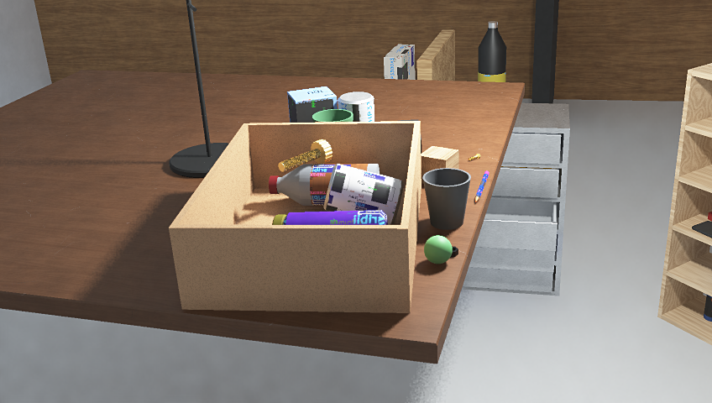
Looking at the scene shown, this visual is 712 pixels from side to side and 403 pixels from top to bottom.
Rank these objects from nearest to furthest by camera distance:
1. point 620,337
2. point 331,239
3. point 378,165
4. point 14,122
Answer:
point 331,239
point 378,165
point 14,122
point 620,337

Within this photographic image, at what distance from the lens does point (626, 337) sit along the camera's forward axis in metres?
2.49

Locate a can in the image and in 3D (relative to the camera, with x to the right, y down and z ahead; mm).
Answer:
(363, 191), at (11, -14, 1193)

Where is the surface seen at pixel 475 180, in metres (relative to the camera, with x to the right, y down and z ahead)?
(0.208, -0.036, 1.391)

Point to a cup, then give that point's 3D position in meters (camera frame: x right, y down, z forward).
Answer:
(447, 197), at (0.136, -0.006, 1.194)

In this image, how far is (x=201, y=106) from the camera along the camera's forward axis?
4.867ft

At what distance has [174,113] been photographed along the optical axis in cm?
183.1

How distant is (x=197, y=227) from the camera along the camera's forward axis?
1001 mm

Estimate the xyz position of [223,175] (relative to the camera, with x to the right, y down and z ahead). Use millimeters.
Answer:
(-200, -40, 1212)

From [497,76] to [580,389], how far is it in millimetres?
976

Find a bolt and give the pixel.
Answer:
(316, 153)

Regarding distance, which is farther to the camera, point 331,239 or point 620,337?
point 620,337

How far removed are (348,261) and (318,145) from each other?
35.2cm

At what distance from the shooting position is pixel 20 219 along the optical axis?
4.398 feet

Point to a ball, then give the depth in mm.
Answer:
(437, 249), 1106 mm

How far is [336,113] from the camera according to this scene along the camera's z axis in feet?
4.72

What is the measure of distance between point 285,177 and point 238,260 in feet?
1.04

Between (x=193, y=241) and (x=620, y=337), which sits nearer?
(x=193, y=241)

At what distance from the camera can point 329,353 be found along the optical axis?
2489 millimetres

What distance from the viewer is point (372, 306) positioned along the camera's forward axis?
1.02m

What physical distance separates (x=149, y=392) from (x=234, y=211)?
128.3cm
